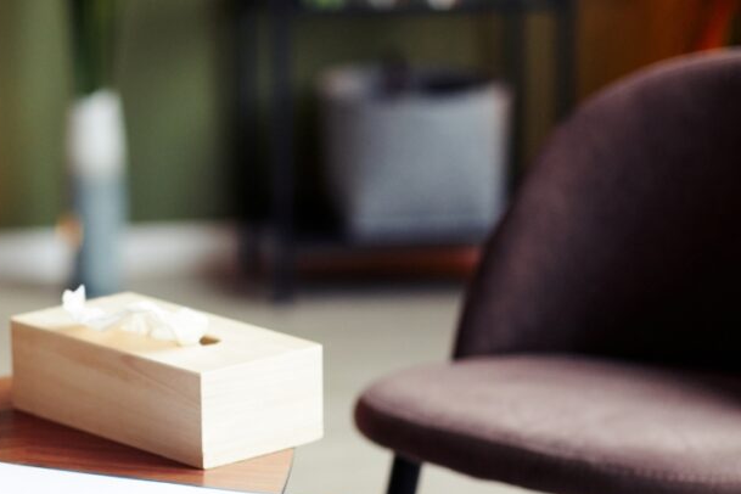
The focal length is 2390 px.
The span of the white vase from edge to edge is 0.10 metres.
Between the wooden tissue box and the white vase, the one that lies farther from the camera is the white vase.
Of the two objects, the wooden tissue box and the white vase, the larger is the white vase.
